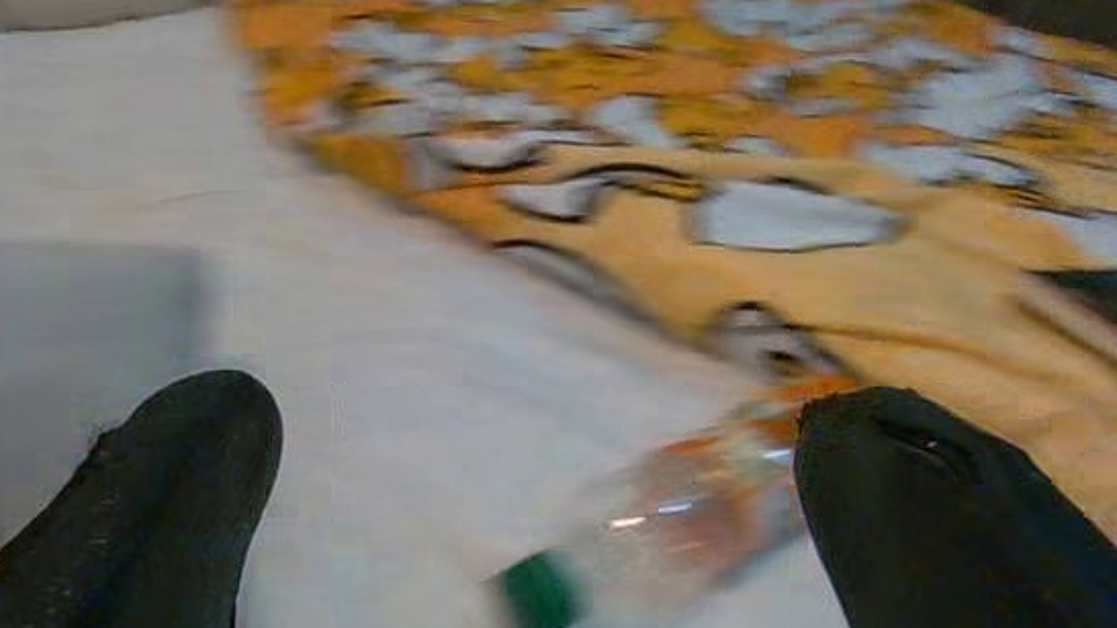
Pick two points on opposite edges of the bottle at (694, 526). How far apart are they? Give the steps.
Physical size ≈ 5.6 cm
Endpoints: (655, 453), (722, 577)
Size in the image = √((722 − 655)² + (577 − 453)²) = 141 px
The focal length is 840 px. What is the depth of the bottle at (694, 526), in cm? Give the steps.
Depth = focal length × physical size ÷ size in the image = 840 × 5.6 ÷ 141 = 33.4 cm
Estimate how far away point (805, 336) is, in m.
0.408
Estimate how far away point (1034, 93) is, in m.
0.777
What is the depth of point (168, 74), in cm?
82.5
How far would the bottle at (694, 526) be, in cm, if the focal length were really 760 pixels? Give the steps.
Depth = focal length × physical size ÷ size in the image = 760 × 5.6 ÷ 141 = 30.2 cm
